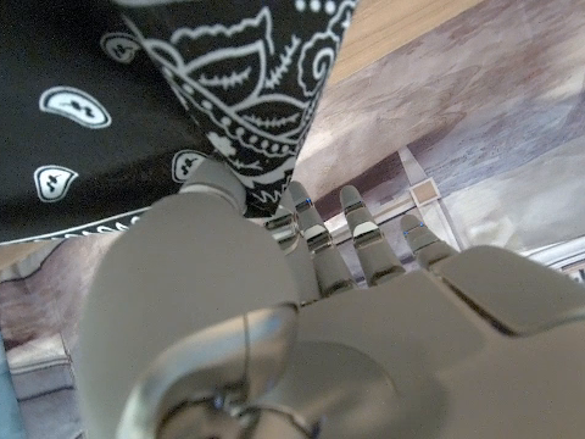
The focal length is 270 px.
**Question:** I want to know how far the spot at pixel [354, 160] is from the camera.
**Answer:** Around 36.8 centimetres.

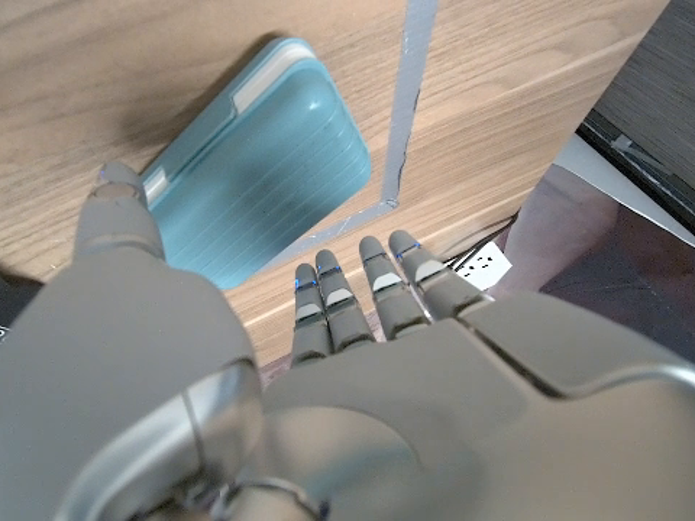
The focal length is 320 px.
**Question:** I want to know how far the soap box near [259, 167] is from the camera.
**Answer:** Around 13.2 centimetres.

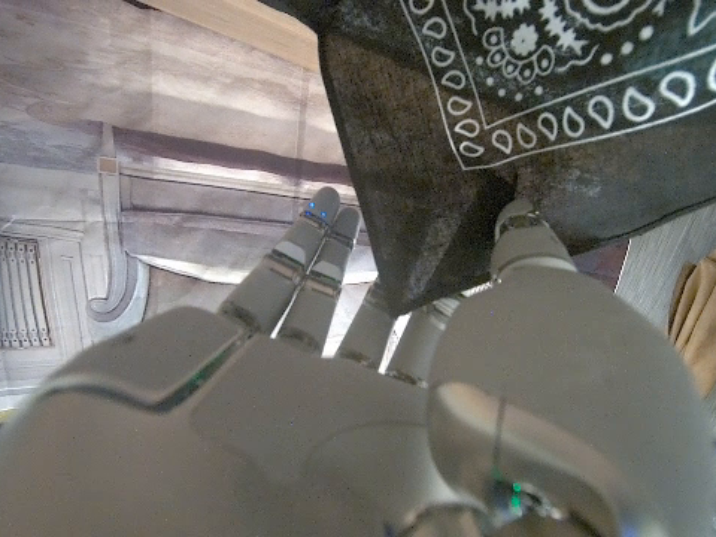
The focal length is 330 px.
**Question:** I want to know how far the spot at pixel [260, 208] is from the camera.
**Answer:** Around 65.3 centimetres.

